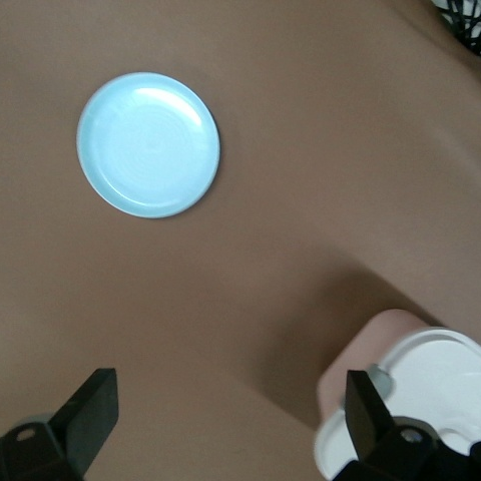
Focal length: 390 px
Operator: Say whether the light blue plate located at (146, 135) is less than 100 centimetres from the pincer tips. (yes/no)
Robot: yes
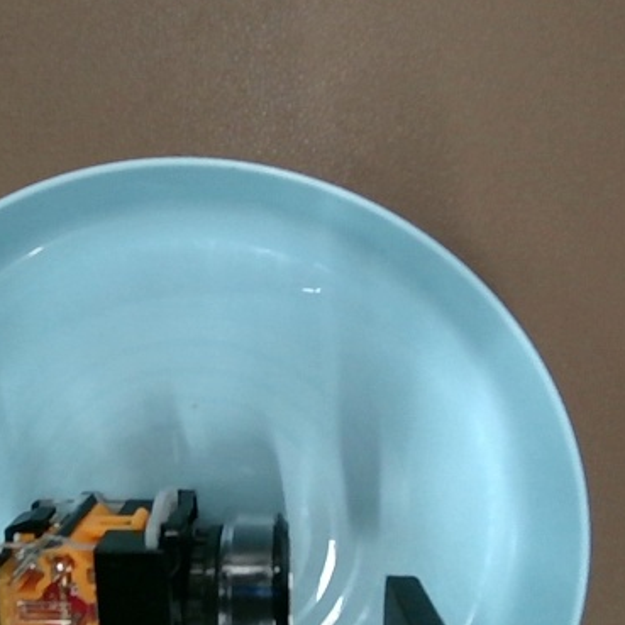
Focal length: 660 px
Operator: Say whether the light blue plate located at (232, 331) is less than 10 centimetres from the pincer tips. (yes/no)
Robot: yes
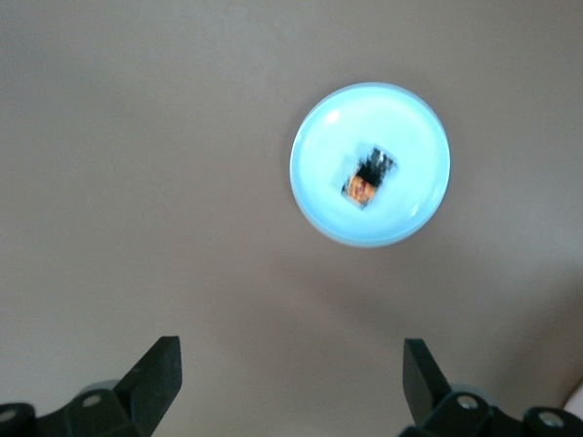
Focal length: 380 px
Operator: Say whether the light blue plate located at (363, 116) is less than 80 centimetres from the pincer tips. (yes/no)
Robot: yes
